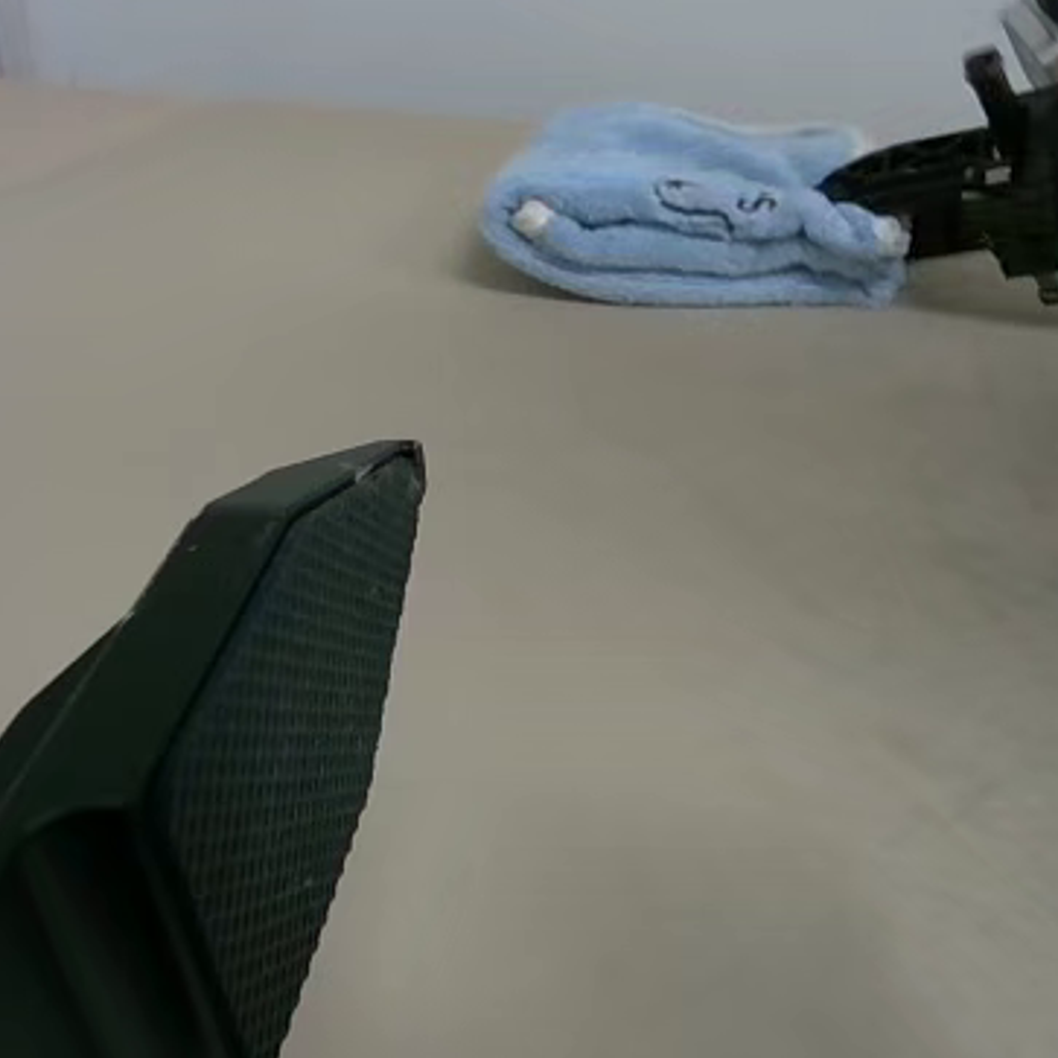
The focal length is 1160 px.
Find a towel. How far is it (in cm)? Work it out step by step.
Pixel: (633, 205)
Edges: (485, 205), (855, 205)
Apparent size = 855 - 485 = 370 px
True size ≈ 13.4 cm
Depth = focal length · true size / apparent size = 1160 · 13.4 / 370 = 42.0 cm
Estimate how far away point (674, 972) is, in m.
0.163
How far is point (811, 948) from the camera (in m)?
0.169
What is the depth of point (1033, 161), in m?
0.389
